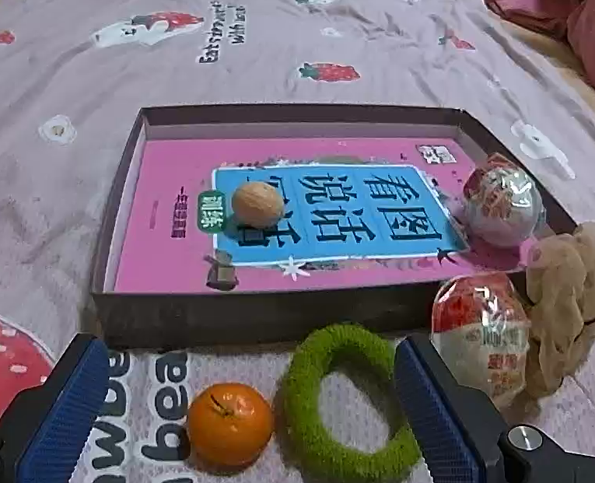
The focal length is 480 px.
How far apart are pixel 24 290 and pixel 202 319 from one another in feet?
0.387

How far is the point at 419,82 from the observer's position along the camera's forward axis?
0.560 m

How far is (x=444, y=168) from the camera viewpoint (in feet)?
1.299

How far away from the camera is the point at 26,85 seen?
43.7 cm

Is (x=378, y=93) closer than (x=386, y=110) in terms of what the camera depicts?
No

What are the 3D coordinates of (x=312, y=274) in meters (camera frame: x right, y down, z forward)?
(0.009, 0.019, 0.282)

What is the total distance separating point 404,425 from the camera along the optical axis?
0.207 metres

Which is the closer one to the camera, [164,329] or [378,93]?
[164,329]

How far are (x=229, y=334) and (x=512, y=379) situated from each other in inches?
5.59

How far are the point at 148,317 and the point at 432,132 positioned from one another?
0.323 metres

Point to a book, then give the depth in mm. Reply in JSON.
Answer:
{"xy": [309, 226], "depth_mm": 319}

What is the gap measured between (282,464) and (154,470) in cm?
5.7

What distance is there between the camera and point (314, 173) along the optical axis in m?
0.373

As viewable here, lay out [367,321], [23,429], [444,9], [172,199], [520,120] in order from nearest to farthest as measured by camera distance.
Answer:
[23,429], [367,321], [172,199], [520,120], [444,9]

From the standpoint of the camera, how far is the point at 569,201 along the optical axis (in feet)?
1.243

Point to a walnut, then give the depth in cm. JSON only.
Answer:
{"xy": [258, 204], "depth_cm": 29.5}

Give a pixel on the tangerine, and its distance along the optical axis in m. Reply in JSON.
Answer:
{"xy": [228, 423], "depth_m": 0.191}

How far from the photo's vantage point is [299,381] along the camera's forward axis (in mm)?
212

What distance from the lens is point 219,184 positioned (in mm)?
353

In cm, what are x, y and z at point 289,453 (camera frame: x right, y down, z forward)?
(-0.2, 9.7, 20.5)
